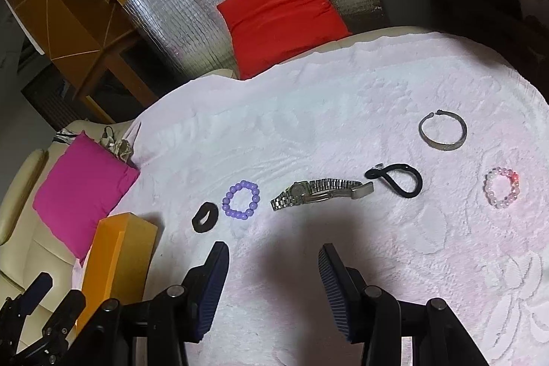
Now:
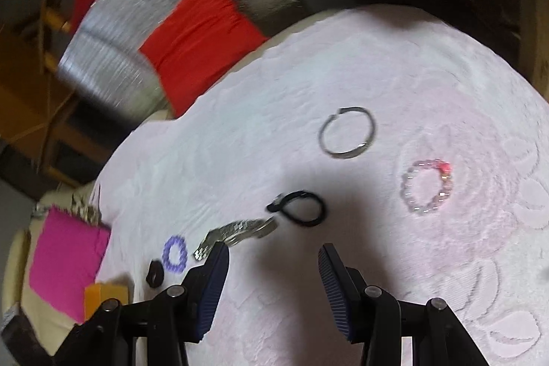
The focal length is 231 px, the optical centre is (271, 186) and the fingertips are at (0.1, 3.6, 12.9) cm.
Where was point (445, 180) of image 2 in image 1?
[514, 187]
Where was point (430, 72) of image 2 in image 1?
[507, 106]
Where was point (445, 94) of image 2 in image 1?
[517, 126]
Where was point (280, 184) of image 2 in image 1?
[379, 156]
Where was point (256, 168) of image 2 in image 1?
[352, 138]
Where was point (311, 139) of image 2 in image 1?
[411, 127]
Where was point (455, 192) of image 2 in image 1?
[519, 198]
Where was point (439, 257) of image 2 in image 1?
[505, 243]
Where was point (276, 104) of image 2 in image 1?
[372, 90]
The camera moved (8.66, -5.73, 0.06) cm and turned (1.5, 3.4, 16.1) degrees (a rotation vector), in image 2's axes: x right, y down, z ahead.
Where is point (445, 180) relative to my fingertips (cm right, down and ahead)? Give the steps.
Match in image 1: (514, 187)
Lens distortion: too large to triangulate
Depth ≈ 14.7 cm
Right of the camera ≈ 14.0 cm
Down from the camera ≈ -0.5 cm
Offset = (right, down, depth) − fingertips = (14.0, -0.5, 14.7) − (0.1, 3.6, 12.9) = (13.9, -4.1, 1.8) cm
Would closing now pinch that exact spot? no
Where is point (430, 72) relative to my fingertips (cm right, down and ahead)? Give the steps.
Match in image 1: (507, 106)
Lens distortion: too large to triangulate
Depth ≈ 19.0 cm
Right of the camera ≈ 17.9 cm
Down from the camera ≈ -12.9 cm
Offset = (right, down, depth) − fingertips = (17.9, -12.9, 19.0) − (0.1, 3.6, 12.9) = (17.8, -16.5, 6.1) cm
Would closing now pinch that exact spot? no
